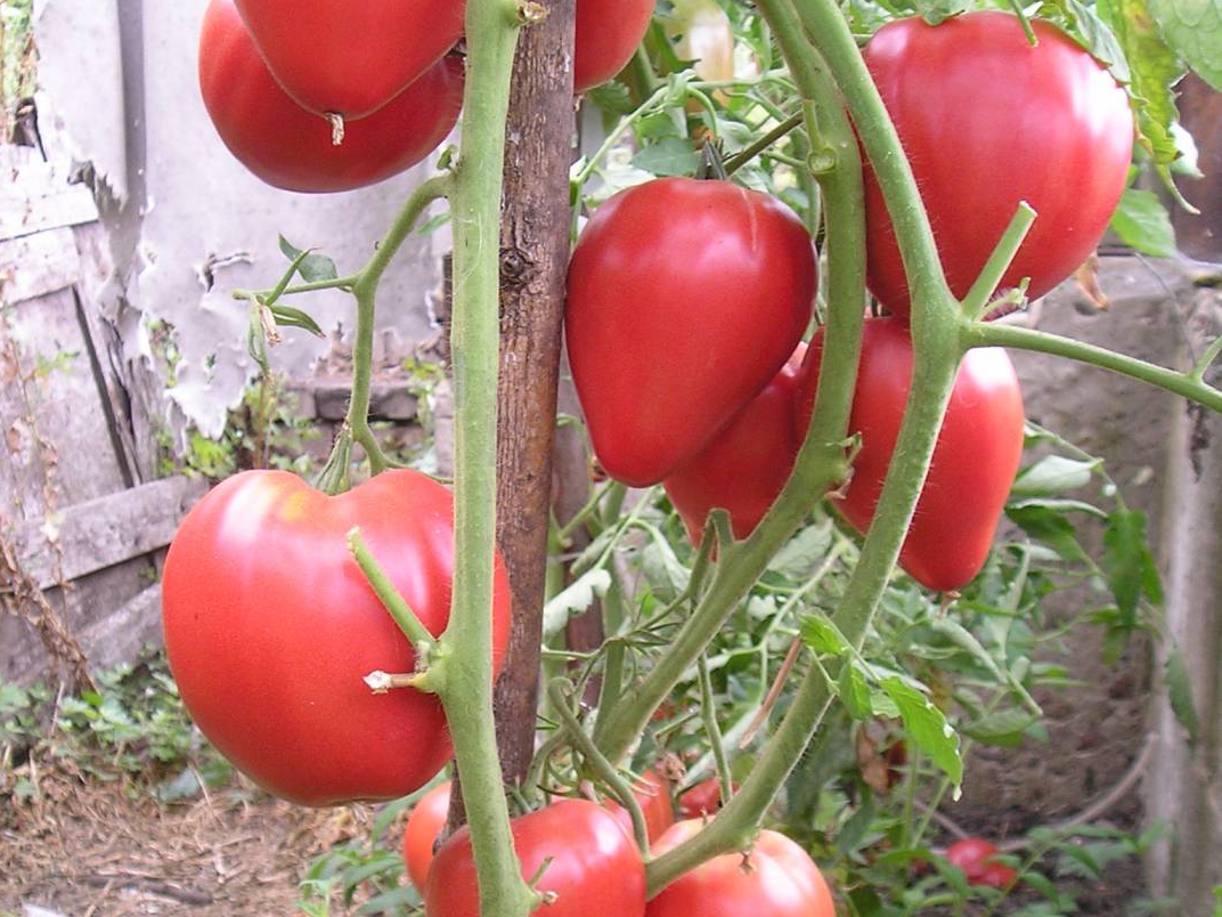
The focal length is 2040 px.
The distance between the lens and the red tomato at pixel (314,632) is 0.570 meters.
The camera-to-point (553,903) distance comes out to 0.668 meters.
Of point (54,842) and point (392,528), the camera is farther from point (54,842).
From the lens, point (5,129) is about 2.479 meters away.
